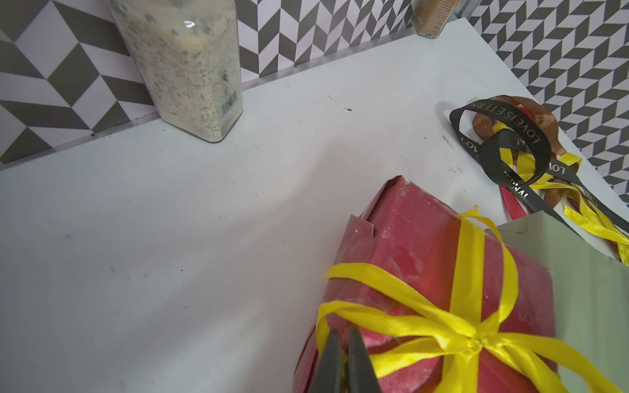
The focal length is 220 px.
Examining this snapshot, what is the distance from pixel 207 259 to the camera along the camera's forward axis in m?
0.160

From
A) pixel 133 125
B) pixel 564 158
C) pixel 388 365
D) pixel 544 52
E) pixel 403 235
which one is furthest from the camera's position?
pixel 544 52

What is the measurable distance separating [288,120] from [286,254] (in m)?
0.134

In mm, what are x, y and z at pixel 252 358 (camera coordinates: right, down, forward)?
(-50, 96, 147)

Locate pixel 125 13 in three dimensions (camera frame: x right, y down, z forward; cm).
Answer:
(-10.6, -9.4, 11.5)

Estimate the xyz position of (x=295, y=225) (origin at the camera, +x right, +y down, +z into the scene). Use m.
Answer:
(-0.028, 0.017, 0.191)

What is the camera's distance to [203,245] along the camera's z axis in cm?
16.3

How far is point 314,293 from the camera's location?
17.5cm

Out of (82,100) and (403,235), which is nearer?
(403,235)

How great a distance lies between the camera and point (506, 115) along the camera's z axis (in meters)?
0.281

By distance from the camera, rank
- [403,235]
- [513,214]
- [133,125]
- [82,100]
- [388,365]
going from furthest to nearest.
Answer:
[513,214] > [133,125] > [82,100] > [403,235] > [388,365]

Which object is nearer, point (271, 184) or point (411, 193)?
point (411, 193)

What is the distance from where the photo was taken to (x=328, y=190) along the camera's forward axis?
0.216 meters

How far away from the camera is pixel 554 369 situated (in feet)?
0.391

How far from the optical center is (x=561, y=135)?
42.8cm

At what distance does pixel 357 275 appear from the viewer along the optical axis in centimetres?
11.1

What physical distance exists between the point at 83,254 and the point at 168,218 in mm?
49

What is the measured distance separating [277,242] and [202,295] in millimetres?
62

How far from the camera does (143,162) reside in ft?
0.565

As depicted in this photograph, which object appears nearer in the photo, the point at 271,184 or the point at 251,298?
the point at 251,298

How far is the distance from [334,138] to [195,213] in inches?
5.99

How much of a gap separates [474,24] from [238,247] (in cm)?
67.5

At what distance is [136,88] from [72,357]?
6.82 inches
